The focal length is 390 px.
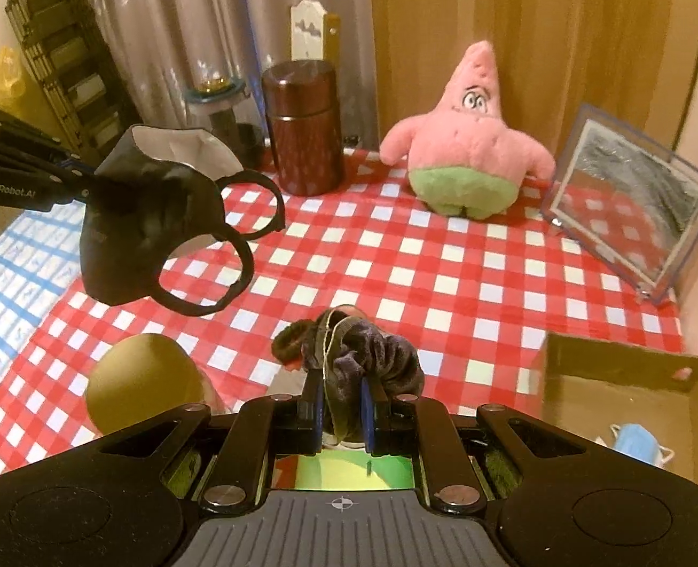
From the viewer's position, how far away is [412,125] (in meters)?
0.505

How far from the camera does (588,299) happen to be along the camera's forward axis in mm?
423

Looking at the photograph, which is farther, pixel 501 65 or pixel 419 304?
pixel 501 65

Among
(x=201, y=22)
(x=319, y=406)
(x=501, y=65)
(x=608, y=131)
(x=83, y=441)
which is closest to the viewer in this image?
(x=319, y=406)

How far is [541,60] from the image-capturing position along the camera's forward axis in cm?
45.8

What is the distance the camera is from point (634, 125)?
458mm

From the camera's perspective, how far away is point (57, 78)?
146.5 cm

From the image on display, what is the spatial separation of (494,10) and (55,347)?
0.762 meters

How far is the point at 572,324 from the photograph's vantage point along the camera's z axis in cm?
40.3

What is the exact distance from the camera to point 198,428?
77 millimetres

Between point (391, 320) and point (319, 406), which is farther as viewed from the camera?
point (391, 320)

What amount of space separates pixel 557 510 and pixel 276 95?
556mm

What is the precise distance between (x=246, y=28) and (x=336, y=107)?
1.233 m

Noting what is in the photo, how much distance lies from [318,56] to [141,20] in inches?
47.61

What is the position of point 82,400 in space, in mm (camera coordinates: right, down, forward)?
(-315, 139, 383)

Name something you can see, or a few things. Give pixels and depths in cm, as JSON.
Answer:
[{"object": "dark velvety scrunchie", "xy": [369, 349], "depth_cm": 14.0}, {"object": "pink plush", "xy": [470, 149], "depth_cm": 45.7}, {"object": "crumpled black face mask", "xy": [150, 220], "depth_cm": 22.2}]

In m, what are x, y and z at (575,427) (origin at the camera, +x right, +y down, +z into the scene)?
(0.217, 0.137, 0.320)

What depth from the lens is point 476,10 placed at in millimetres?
441
